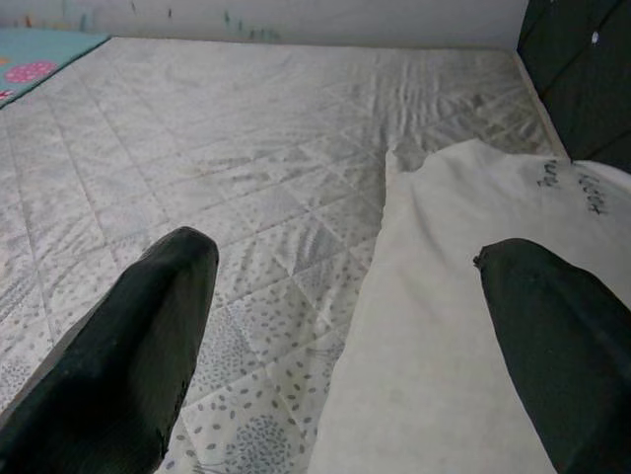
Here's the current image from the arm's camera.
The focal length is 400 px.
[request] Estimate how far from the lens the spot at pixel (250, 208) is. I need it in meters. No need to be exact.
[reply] 0.64 m
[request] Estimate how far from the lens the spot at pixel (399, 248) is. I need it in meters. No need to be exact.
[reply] 0.40 m
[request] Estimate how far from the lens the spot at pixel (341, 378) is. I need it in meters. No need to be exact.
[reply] 0.33 m
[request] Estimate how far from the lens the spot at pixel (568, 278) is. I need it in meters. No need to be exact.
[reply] 0.08 m
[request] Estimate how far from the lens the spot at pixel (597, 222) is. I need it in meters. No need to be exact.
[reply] 0.37 m
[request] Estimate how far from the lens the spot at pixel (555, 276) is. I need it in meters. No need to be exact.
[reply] 0.08 m
